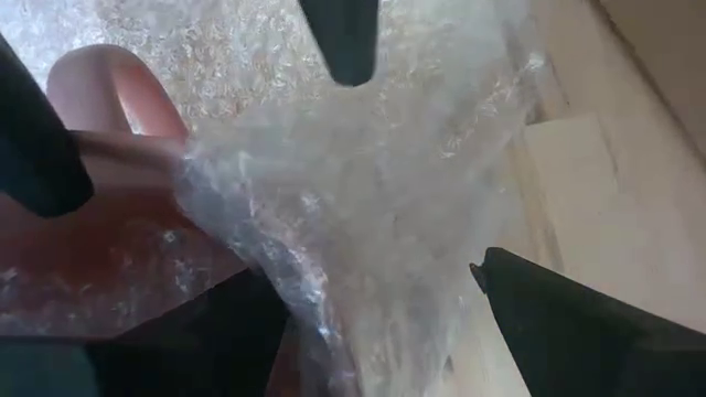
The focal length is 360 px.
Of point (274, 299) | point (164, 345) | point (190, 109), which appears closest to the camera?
point (164, 345)

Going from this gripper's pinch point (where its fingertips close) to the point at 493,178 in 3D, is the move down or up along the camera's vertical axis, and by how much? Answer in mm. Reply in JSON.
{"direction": "up", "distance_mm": 27}

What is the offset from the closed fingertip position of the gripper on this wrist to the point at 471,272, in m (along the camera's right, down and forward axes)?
(0.036, 0.010, 0.032)

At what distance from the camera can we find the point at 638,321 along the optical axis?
6.2cm

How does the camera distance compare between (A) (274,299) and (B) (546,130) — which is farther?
(B) (546,130)

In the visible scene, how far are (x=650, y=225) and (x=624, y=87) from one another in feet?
0.19

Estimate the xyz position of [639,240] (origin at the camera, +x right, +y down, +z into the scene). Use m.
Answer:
(0.117, 0.017, 0.145)

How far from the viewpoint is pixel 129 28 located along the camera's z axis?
5.68 inches

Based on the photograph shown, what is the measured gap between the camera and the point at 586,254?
14.4 centimetres

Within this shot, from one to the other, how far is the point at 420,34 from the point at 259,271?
0.390 ft

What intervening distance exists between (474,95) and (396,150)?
4.0 centimetres

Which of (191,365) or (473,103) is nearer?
(191,365)

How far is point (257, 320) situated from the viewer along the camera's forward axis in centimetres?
7.7

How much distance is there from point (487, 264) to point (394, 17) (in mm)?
108

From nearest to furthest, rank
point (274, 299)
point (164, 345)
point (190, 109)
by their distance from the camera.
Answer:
point (164, 345), point (274, 299), point (190, 109)

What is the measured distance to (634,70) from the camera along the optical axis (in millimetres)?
150

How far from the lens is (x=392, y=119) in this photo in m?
0.14

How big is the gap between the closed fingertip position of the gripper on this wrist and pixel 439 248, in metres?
0.04

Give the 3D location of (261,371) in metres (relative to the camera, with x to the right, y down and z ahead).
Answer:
(-0.021, 0.039, 0.081)

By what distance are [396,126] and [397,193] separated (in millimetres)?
28

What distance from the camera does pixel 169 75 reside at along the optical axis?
143mm

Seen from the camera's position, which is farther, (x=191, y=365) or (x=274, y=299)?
(x=274, y=299)

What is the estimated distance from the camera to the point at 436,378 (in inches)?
5.35

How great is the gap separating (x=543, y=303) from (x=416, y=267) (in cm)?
6.3

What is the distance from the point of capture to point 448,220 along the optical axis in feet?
0.47

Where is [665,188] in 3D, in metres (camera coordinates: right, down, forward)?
(0.130, -0.005, 0.147)

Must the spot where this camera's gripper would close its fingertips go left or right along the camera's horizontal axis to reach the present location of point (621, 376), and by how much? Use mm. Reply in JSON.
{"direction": "right", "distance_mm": 34}
